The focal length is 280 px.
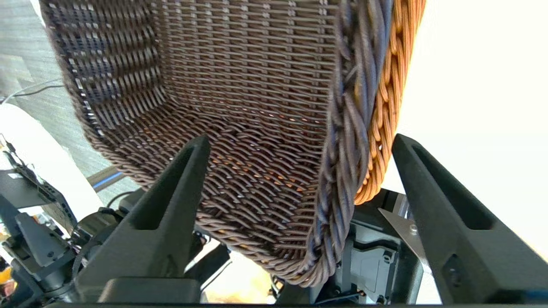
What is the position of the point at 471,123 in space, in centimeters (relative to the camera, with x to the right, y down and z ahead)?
(19.5, -3.5, 23.2)

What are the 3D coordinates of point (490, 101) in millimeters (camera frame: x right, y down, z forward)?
(200, -52, 218)

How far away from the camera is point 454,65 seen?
0.220 m

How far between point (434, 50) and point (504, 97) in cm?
6.7

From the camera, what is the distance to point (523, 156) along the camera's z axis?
22.6cm

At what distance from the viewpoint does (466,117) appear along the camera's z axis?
0.232m

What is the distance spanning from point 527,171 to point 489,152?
0.106 ft

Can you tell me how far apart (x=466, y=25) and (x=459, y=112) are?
0.230 ft

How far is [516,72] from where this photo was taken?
204 mm

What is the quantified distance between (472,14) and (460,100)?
0.220 ft

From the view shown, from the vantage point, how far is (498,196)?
0.249 meters

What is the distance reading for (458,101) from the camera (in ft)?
0.753

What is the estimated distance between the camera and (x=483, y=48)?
0.681ft

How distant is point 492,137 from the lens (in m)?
0.229

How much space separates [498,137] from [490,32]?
88 millimetres

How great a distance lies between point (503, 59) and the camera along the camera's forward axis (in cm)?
20.5

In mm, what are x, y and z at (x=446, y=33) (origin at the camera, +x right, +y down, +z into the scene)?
(161, -107, 216)

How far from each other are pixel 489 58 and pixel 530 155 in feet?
0.304
